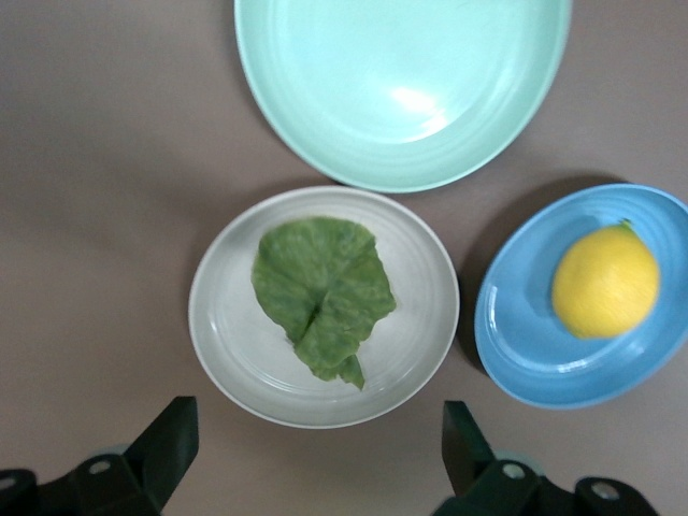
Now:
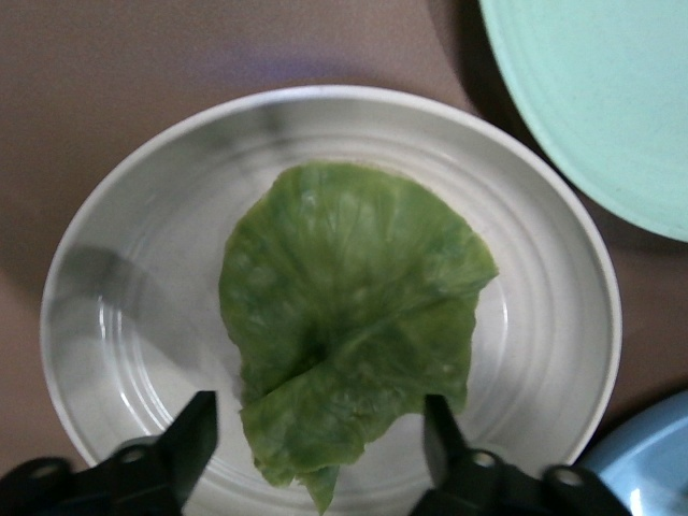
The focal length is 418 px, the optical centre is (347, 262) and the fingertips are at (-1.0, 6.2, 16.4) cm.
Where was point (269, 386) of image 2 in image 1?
[301, 334]
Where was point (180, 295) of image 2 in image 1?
[243, 312]
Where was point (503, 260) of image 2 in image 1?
[377, 228]
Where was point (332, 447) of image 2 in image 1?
[341, 349]
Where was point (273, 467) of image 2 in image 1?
[320, 370]
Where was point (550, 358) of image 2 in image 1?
[426, 261]
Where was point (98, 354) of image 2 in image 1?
[217, 348]
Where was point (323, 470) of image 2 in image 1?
[347, 362]
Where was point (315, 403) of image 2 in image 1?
[322, 331]
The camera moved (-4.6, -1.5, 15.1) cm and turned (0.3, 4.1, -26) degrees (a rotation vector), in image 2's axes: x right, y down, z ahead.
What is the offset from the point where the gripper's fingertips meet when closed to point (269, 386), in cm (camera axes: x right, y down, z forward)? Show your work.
Same point in image 1: (301, 334)
Lens distortion: small
With the camera's turn undone = (301, 334) rotated by (-0.3, -4.1, 26) degrees = (243, 303)
Shift in y = 303 - 386 = -83 px
Pixels from centre = 303 - 262 = 41 px
Depth = (focal length × move down - pixels from centre × move ahead) / shift = (418 × (-1.5) - 41 × 15.1) / (-83) = (-627 - 619.1) / (-83) = -1246.1 / (-83) = 15.0 cm
Right of the camera = (x - centre x) × depth / focal length = (269 - 347) × 15.0 / 418 = -2.8 cm
Down from the camera = (y - centre y) × depth / focal length = (386 - 262) × 15.0 / 418 = 4.4 cm
Offset = (right, down, depth) - fingertips = (-2.8, 4.4, 15.0) - (-1.0, 6.2, 16.4) = (-1.8, -1.8, -1.4) cm
Is that point where the fingertips would close? no
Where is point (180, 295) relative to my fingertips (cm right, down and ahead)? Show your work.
Same point in image 1: (243, 312)
Lens distortion: small
With the camera's turn undone = (243, 312) rotated by (-0.3, -4.1, 26) degrees = (199, 257)
Shift in y = 257 - 295 = -38 px
Pixels from centre = 257 - 262 = -5 px
Depth = (focal length × move down - pixels from centre × move ahead) / shift = (418 × (-1.5) - (-5) × 15.1) / (-38) = (-627 - (-75.5)) / (-38) = -551.5 / (-38) = 14.5 cm
Right of the camera = (x - centre x) × depth / focal length = (180 - 347) × 14.5 / 418 = -5.8 cm
Down from the camera = (y - centre y) × depth / focal length = (295 - 262) × 14.5 / 418 = 1.1 cm
Offset = (right, down, depth) - fingertips = (-5.8, 1.1, 14.5) - (-1.0, 6.2, 16.4) = (-4.8, -5.1, -1.9) cm
Is that point where the fingertips would close? no
